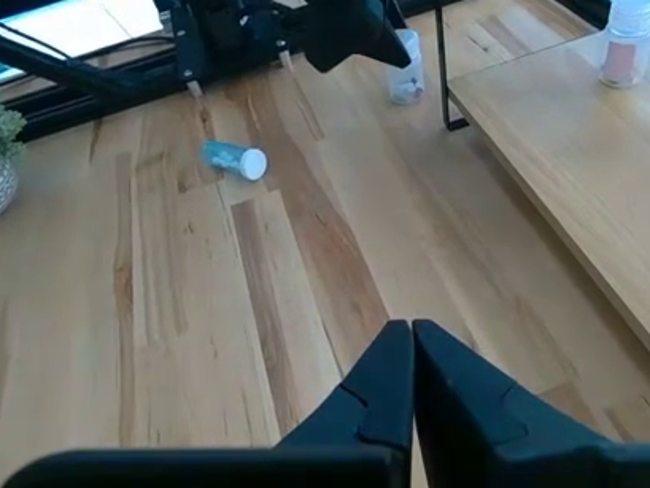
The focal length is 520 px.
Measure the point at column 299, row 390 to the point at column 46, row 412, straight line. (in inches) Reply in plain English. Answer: Measured in 3D, the distance from the point at column 299, row 390 to the point at column 46, row 412 is 6.8in.
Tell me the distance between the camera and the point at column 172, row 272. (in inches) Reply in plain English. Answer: Relative to the camera, the point at column 172, row 272 sits at a depth of 16.4in.
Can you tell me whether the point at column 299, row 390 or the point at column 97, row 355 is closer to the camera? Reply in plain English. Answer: The nearer to the camera, of the point at column 299, row 390 and the point at column 97, row 355, is the point at column 299, row 390.
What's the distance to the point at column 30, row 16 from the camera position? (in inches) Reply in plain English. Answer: The depth of the point at column 30, row 16 is 34.5in.
